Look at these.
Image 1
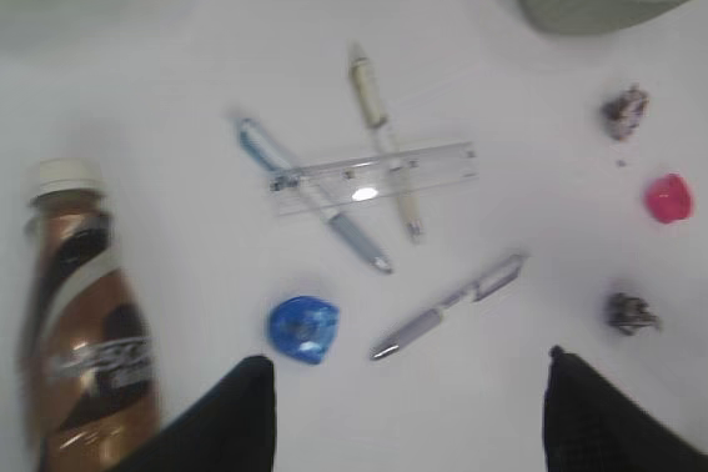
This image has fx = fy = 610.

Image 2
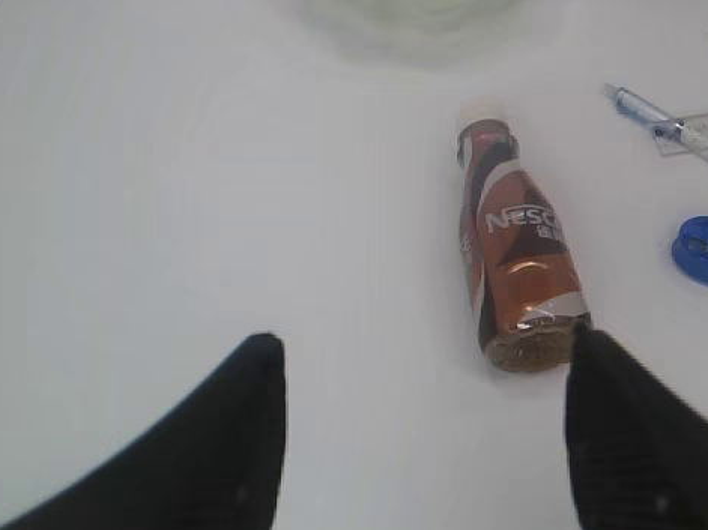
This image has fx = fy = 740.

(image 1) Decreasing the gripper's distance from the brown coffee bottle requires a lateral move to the left.
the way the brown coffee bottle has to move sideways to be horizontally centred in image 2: left.
